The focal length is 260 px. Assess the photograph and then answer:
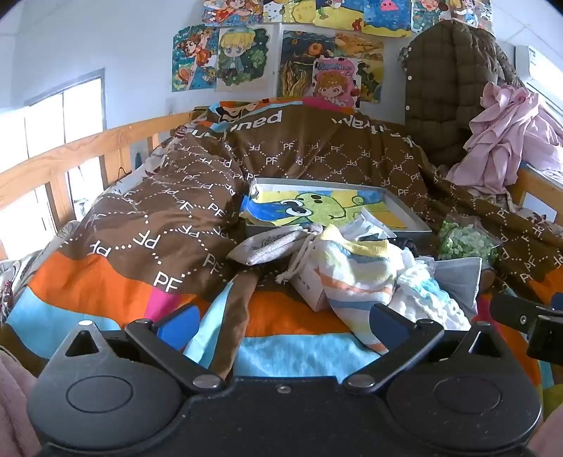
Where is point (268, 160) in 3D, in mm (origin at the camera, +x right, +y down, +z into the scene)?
(-47, -234, 723)

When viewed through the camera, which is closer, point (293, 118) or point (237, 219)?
point (237, 219)

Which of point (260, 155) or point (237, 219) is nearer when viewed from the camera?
point (237, 219)

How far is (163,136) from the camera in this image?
2.715 ft

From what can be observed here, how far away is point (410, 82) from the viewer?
87.0cm

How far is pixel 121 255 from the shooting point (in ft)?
0.93

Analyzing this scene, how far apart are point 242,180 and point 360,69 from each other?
95.6 centimetres

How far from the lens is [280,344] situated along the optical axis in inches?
9.95

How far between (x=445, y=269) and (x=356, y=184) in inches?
15.12

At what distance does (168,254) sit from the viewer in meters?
0.32

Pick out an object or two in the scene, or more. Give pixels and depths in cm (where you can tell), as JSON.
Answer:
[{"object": "frog painting", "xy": [334, 210], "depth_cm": 58.7}, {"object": "grey face mask", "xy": [454, 274], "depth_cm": 31.5}, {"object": "brown quilt", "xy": [169, 210], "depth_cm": 36.7}, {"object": "grey drawstring pouch", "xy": [271, 242]}, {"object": "striped pastel sock", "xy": [355, 270], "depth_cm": 30.2}, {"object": "white muslin cloth", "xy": [422, 295], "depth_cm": 26.4}]

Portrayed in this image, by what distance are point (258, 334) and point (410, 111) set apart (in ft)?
3.51

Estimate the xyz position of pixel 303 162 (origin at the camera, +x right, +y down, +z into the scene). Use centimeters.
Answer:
(5.3, -22.9, 73.2)

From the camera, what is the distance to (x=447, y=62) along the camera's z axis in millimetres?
686

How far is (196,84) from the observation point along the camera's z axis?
1128 mm

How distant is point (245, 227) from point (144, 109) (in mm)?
1235

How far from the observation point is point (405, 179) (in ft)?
2.30

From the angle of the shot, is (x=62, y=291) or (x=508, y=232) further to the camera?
(x=508, y=232)
